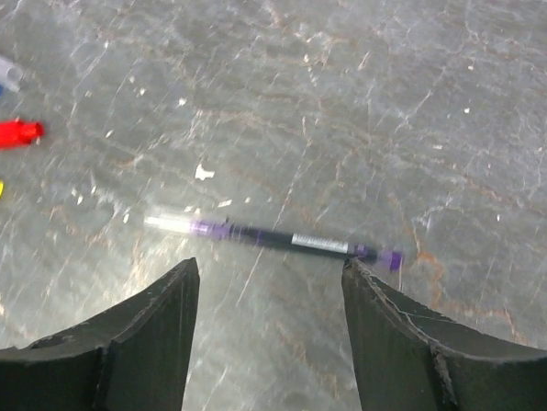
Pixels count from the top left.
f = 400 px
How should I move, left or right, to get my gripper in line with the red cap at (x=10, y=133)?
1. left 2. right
1
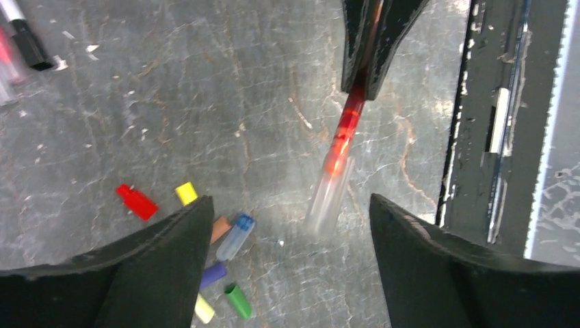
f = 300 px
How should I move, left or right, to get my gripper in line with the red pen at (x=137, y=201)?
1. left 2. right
1
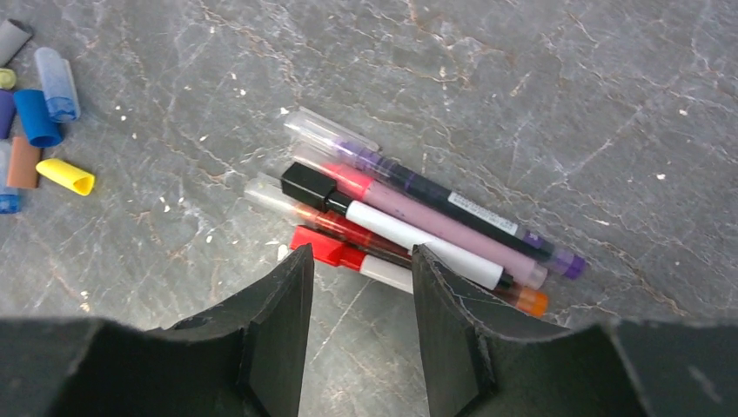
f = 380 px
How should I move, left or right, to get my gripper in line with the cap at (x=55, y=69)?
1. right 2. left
2
